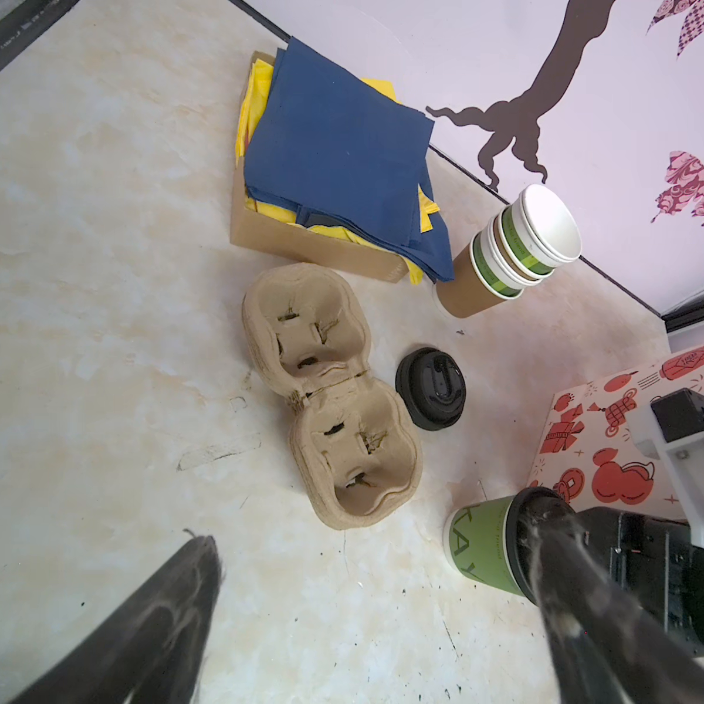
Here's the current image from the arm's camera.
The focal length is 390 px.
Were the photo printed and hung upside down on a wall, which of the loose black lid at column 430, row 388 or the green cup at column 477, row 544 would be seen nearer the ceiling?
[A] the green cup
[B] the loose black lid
[A] the green cup
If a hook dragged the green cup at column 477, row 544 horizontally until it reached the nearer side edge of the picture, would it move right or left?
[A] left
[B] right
[B] right
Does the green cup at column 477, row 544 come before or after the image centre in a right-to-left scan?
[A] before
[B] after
[A] before
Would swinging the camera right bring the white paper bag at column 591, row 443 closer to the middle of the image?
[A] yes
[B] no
[A] yes
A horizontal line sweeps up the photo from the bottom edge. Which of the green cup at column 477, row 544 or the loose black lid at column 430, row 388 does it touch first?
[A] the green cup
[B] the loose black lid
[A] the green cup
